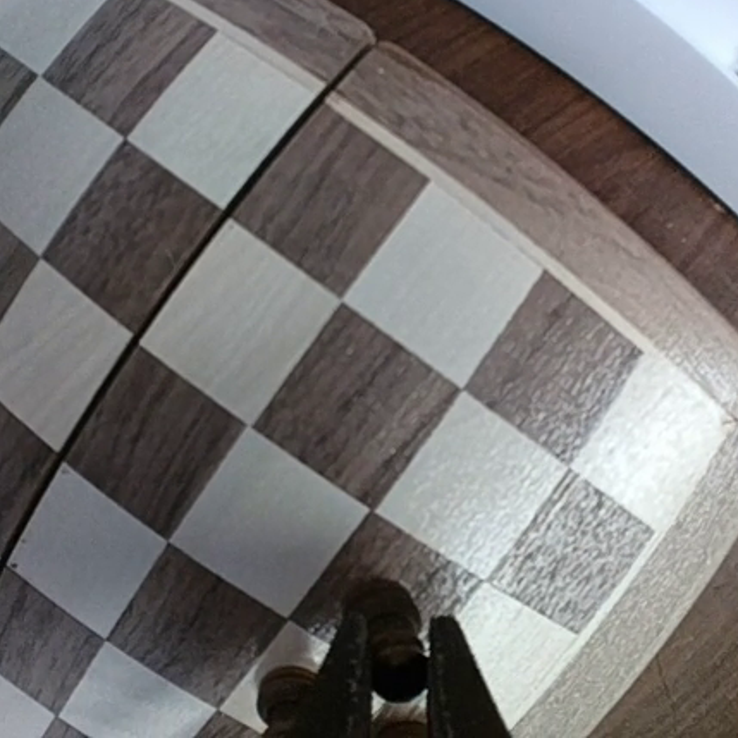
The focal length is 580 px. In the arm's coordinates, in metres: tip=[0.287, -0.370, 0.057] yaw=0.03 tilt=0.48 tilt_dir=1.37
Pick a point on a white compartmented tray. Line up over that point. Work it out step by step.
White compartmented tray: at (637, 2)
Going straight down, the gripper lands at: (399, 639)
Offset right in the image ≈ 0.052 m
Offset up in the image ≈ 0.129 m
Image right, in the arm's axes = (cos(yaw), sin(yaw)) = (cos(0.03), sin(0.03)) = (1.000, 0.030)
Image up, in the arm's axes = (-sin(yaw), cos(yaw)) = (-0.030, 1.000)
Move = offset right × image right + offset up × image up = 0.052 × (1.000, 0.030) + 0.129 × (-0.030, 1.000) = (0.048, 0.131) m
New position = tip + move = (0.287, -0.370) + (0.048, 0.131) = (0.335, -0.239) m
Length of the move = √(0.048² + 0.131²) = 0.140 m
Lined up before the move (within 0.02 m)? 0.140 ≥ 0.02, so no
